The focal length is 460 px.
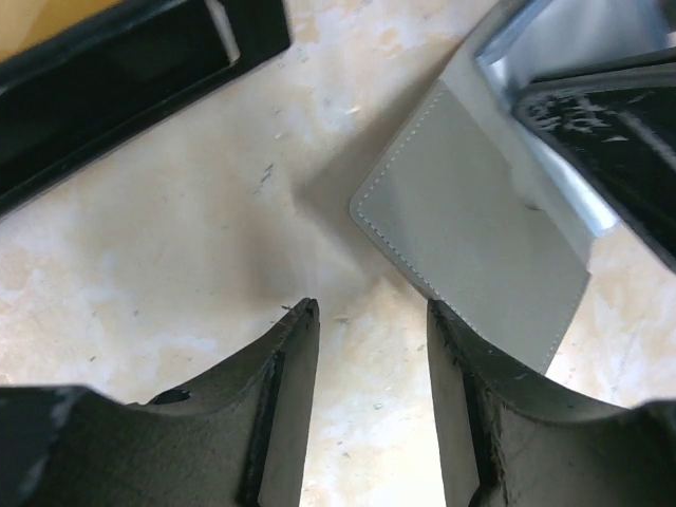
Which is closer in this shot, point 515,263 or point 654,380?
point 515,263

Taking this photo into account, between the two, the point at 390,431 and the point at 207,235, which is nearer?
the point at 207,235

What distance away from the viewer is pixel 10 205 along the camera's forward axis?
102mm

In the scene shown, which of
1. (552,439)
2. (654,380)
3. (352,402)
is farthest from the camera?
(654,380)

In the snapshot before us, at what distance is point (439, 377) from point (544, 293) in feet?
0.263

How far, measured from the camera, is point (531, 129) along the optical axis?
15.4 cm

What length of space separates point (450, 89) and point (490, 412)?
0.379 ft

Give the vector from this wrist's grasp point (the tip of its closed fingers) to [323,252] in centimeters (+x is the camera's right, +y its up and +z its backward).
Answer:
(-1.6, 1.9, -1.0)

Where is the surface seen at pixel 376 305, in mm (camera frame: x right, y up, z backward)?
(15, -19, -170)

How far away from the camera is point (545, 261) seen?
0.564ft

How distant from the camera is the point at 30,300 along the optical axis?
13.5 centimetres

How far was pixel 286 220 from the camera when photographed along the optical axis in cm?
15.3

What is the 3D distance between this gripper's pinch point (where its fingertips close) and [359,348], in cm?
2.7

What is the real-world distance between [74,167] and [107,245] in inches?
1.54

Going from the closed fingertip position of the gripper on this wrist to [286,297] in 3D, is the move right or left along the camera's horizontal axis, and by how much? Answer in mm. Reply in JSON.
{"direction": "left", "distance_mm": 29}

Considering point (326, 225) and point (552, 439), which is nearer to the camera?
point (552, 439)

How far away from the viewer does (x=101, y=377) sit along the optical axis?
0.144m

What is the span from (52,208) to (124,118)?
0.153 feet

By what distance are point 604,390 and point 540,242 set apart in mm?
106

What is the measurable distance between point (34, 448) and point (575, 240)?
7.58 inches

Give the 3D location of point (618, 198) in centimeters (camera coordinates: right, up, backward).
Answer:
(9.0, 1.8, -14.0)

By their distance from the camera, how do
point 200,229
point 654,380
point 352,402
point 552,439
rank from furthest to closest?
point 654,380 → point 352,402 → point 200,229 → point 552,439

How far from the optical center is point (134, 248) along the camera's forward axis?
140 mm

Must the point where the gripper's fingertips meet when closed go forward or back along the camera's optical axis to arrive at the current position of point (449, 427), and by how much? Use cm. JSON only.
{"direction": "back", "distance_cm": 4.7}

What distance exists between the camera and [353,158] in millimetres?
156

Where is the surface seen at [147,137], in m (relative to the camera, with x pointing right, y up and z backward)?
(-0.055, 0.034, -0.136)

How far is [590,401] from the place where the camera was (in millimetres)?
68
